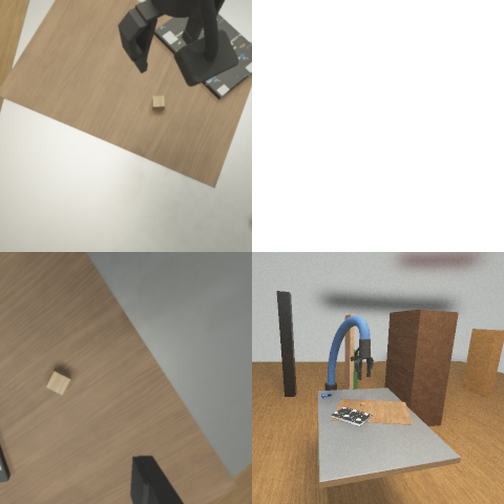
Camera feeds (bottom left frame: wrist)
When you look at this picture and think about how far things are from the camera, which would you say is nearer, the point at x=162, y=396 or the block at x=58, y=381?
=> The block at x=58, y=381 is closer.
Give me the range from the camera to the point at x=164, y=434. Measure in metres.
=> It's about 0.303 m away.
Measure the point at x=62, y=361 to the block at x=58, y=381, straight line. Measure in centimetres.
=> Roughly 2.5 cm in a straight line.
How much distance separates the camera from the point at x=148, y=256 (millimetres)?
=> 250 mm from the camera.
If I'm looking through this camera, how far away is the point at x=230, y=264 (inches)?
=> 10.7 in.
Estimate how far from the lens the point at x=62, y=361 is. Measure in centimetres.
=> The point at x=62, y=361 sits about 25.2 cm away.
